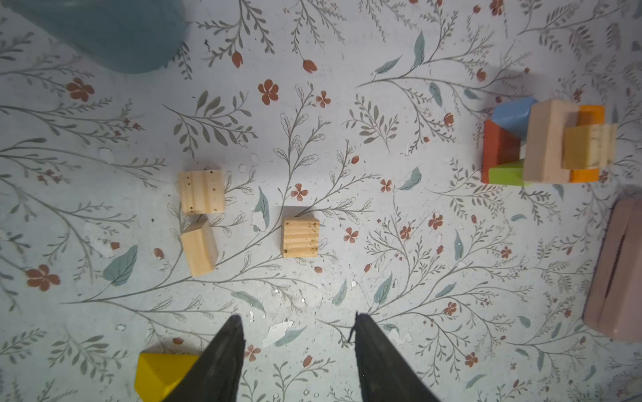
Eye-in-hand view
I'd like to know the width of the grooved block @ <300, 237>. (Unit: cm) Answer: Around 3 cm, I'd say.
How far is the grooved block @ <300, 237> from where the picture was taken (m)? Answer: About 0.19 m from the camera.
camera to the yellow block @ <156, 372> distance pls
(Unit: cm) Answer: Close to 17 cm.
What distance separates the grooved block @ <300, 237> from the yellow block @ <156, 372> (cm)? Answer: About 14 cm.
